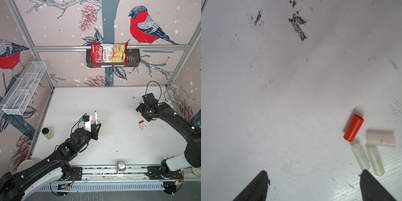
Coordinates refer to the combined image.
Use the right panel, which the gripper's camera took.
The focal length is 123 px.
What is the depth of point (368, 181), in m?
0.08
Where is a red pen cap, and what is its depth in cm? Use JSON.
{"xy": [353, 130], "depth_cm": 18.3}
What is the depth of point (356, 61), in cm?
18.4
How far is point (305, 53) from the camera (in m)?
0.21
